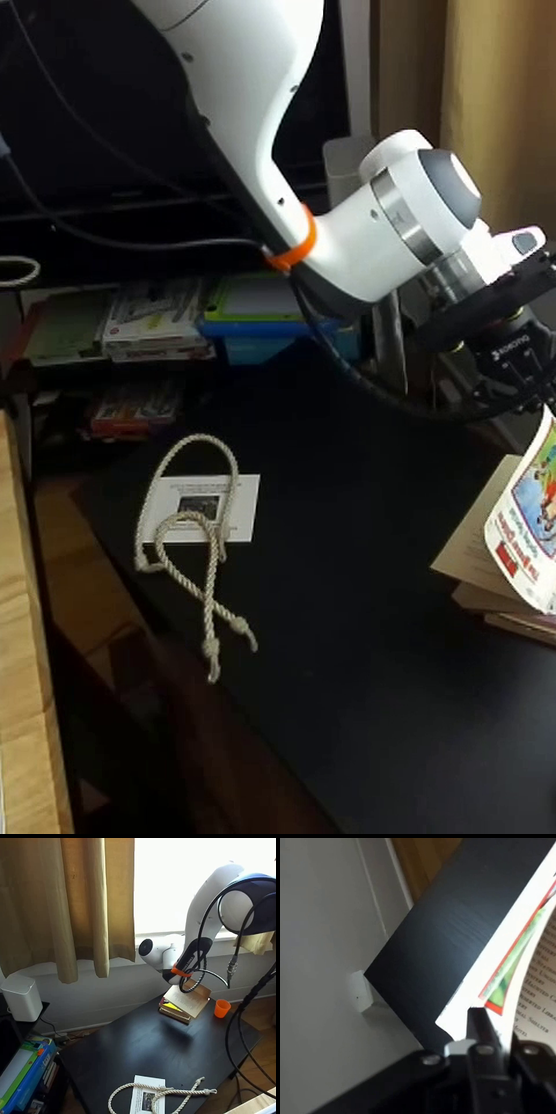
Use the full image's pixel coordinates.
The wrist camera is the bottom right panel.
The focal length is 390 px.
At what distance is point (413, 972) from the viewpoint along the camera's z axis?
50.6 centimetres

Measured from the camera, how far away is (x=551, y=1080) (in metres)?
0.10

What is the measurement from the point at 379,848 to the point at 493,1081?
1090 mm

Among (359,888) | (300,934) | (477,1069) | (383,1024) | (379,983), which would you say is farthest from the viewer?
(359,888)

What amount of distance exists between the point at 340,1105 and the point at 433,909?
42.9 centimetres

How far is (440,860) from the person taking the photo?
1.11 meters

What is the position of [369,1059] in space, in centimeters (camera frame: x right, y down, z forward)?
(-8.1, 14.1, 64.9)

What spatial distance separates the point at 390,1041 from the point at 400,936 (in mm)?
260

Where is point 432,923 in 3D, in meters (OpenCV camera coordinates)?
(0.019, -0.067, 0.504)

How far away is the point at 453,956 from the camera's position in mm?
477

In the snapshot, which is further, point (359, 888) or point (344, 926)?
point (359, 888)

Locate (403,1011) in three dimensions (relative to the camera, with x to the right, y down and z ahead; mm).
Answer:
(-20, 46, 503)

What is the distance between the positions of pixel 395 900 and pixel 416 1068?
95.1 cm

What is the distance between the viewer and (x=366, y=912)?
876 millimetres

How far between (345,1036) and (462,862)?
1.061ft

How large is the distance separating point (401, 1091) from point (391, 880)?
1021 millimetres

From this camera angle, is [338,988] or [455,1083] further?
[338,988]

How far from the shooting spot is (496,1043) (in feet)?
0.44

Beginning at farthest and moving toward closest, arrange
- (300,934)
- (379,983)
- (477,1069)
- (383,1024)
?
(383,1024) > (300,934) > (379,983) > (477,1069)

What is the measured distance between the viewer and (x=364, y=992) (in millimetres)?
696

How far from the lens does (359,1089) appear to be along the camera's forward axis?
4.12 inches

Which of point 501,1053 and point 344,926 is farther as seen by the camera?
point 344,926

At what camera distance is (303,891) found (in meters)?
0.72
